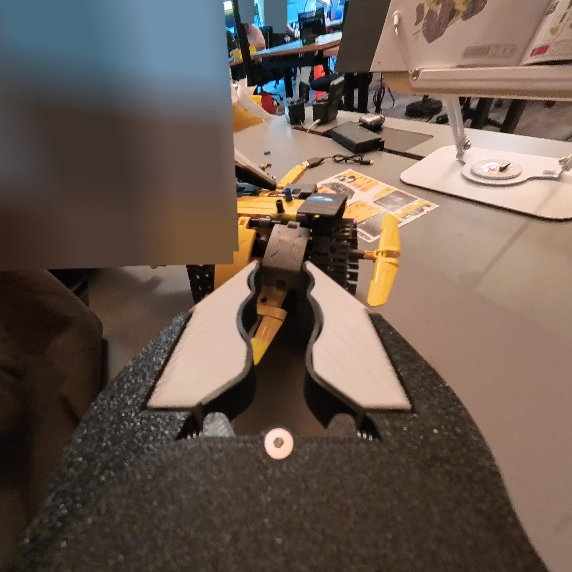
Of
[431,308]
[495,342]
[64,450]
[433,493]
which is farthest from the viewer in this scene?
[431,308]

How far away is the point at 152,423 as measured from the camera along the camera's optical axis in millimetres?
59

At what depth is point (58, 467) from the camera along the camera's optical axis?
177 millimetres

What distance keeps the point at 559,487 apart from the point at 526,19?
0.388 m

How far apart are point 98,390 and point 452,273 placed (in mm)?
373

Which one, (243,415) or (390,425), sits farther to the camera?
(243,415)

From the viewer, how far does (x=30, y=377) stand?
0.193 meters

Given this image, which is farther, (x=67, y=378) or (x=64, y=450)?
(x=67, y=378)

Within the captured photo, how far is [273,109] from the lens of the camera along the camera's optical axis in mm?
3732

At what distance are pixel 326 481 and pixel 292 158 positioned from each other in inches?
24.13

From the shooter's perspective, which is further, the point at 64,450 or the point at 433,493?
the point at 64,450

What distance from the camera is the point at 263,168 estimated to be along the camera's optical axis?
53.8 centimetres

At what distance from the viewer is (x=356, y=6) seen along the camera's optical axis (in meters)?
0.366

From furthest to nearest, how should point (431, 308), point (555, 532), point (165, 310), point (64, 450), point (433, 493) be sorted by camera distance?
1. point (165, 310)
2. point (431, 308)
3. point (64, 450)
4. point (555, 532)
5. point (433, 493)

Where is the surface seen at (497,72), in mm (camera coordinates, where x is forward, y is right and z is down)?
(248, 212, -213)

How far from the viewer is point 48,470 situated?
172 millimetres

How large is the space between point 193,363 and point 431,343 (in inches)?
8.39

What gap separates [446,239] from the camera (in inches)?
11.90

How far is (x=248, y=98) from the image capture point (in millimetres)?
786

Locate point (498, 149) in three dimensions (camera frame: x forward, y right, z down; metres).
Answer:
(0.435, 0.373, -0.240)

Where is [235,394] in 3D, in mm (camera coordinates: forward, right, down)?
(68, -14, 30)

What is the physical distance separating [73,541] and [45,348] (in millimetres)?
244

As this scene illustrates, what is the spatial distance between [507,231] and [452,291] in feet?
0.415
